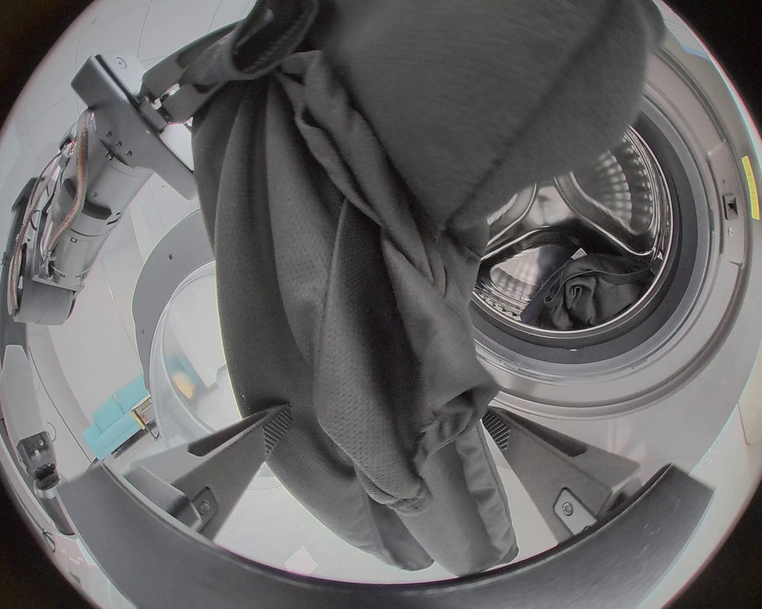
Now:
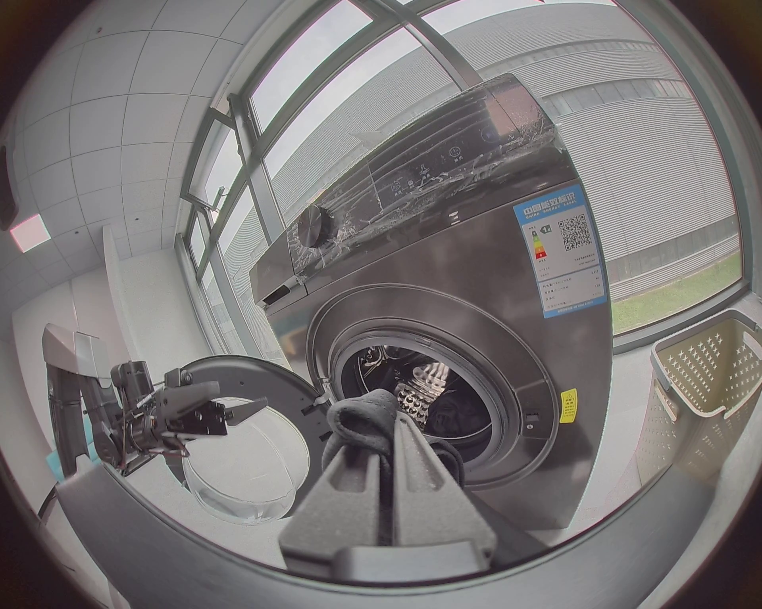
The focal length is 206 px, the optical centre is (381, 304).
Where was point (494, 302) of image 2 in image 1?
out of view
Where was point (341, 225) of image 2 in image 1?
out of view
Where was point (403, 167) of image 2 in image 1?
out of view
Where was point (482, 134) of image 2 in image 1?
out of view
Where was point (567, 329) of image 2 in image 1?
out of view
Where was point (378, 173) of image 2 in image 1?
out of view
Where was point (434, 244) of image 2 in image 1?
out of view
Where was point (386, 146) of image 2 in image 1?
out of view
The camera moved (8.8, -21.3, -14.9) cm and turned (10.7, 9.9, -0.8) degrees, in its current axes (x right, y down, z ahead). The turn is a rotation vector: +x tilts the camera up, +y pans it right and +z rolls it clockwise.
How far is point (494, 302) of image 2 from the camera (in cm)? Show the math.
Same point in image 1: out of view, so can't triangulate
Estimated depth: about 18.9 cm
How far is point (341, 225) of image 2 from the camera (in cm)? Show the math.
Same point in image 1: out of view, so can't triangulate
Estimated depth: about 24.6 cm
